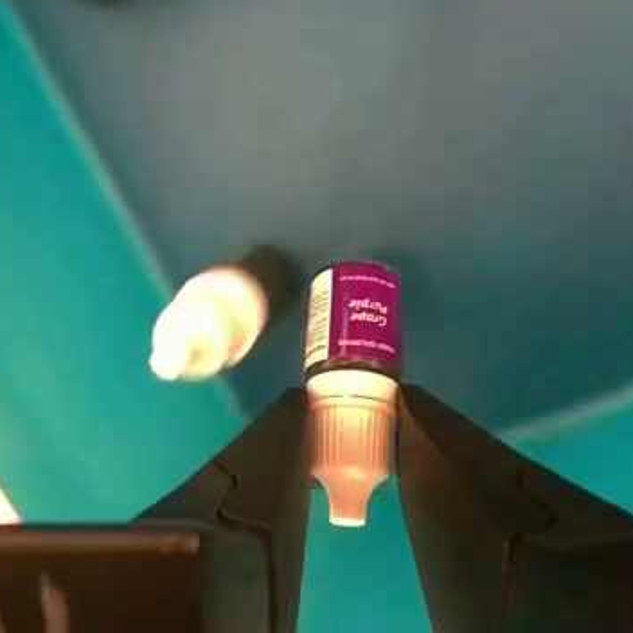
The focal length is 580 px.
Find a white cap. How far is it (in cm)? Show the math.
Position in the image: (349, 392)
Opposite edges: (352, 371), (352, 526)
Apparent size = 526 - 371 = 155 px
True size ≈ 2.5 cm
Distance from the camera = focal length × true size / apparent size = 580 × 2.5 / 155 = 9.4 cm
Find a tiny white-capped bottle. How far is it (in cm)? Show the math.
Position in the image: (238, 294)
Opposite edges: (187, 281), (251, 345)
Apparent size = √((251 - 187)² + (345 - 281)²) = 91 px
True size ≈ 1.7 cm
Distance from the camera = focal length × true size / apparent size = 580 × 1.7 / 91 = 10.8 cm
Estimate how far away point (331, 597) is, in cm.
12.0
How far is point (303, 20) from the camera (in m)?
0.123
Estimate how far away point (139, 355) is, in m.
0.131
